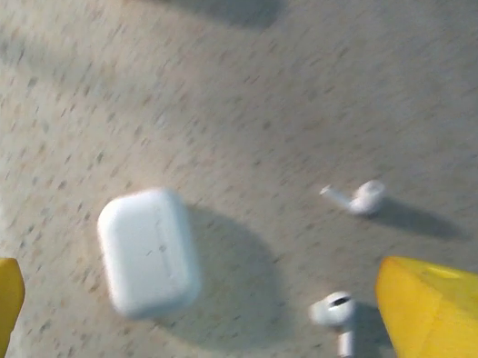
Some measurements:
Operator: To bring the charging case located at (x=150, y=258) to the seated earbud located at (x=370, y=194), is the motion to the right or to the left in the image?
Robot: right
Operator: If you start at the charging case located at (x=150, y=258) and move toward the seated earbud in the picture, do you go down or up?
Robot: up
